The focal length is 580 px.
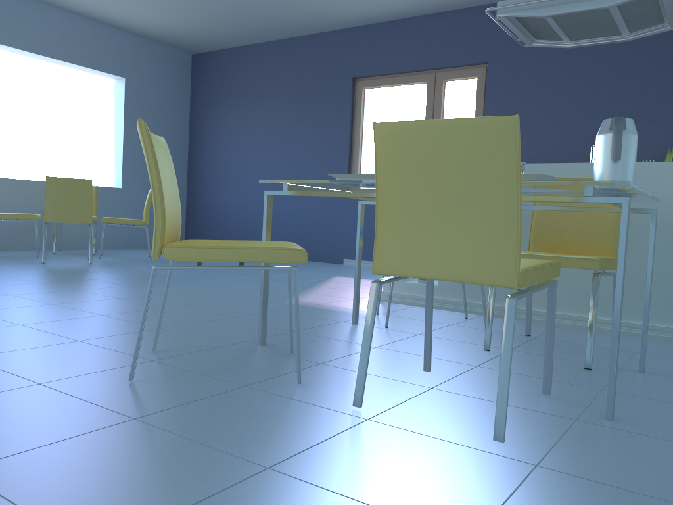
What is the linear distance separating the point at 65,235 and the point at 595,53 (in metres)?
5.44

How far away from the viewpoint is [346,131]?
6.18 m

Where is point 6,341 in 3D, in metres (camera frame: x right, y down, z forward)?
(-1.10, 0.30, 1.95)

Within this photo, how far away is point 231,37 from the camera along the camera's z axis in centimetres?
668

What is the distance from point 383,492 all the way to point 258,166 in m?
6.14

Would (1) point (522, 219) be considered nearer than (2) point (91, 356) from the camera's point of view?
No

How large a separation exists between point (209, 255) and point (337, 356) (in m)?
0.64

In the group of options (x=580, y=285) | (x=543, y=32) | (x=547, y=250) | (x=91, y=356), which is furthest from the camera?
(x=543, y=32)

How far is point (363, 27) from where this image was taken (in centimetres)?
605

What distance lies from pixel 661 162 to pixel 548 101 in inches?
102

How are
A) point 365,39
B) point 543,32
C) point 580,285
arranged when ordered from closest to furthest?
point 580,285 < point 543,32 < point 365,39

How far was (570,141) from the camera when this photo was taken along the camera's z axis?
492cm

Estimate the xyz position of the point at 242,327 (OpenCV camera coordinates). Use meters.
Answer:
(-0.39, 0.31, 2.41)

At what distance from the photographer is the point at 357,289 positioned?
8.56 ft

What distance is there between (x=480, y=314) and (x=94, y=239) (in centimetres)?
419

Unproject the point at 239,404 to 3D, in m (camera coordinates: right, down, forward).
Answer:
(-0.24, 0.37, 1.43)

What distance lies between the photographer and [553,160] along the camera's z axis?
5001 mm

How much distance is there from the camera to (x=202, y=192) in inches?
292

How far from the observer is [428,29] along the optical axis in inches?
222

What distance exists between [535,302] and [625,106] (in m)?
2.61

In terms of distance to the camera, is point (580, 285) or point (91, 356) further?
point (580, 285)

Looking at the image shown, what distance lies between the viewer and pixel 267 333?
2.31 metres

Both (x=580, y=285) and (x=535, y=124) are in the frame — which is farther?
(x=535, y=124)
